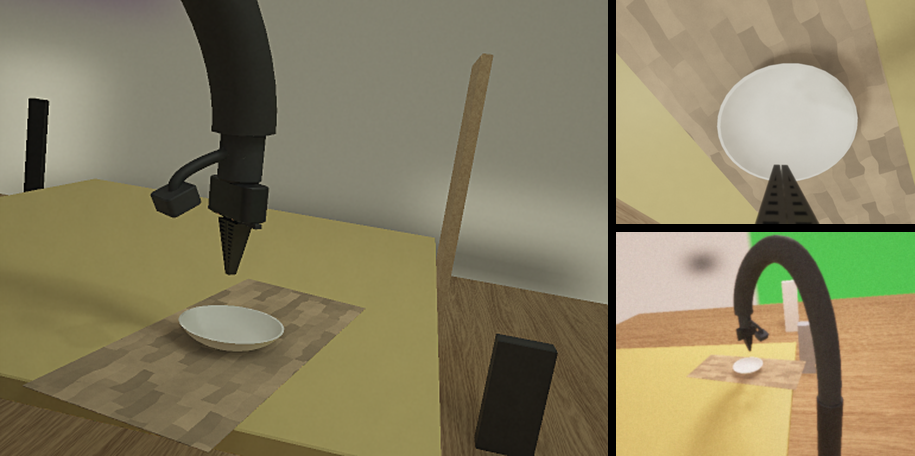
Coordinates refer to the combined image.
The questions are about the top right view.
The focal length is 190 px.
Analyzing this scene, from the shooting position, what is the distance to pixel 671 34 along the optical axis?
0.172 meters

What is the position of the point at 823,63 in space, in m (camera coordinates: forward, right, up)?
(0.181, 0.056, 0.047)

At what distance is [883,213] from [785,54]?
28.4 centimetres

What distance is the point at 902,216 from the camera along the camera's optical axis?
286 mm

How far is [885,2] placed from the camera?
0.158 metres

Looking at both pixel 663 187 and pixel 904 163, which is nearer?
pixel 904 163

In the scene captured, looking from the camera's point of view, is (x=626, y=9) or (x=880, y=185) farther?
(x=880, y=185)

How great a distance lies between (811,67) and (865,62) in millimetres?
62

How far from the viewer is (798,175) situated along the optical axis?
220mm

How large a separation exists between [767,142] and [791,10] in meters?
0.138

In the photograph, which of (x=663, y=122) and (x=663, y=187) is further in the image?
(x=663, y=187)

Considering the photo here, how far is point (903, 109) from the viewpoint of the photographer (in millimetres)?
204

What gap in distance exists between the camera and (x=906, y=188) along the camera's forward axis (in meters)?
0.258

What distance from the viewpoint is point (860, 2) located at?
157 mm

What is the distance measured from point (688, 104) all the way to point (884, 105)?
8.31 inches

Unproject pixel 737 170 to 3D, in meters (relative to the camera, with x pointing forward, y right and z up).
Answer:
(0.248, -0.037, -0.077)

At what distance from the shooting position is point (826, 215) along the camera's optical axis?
288mm
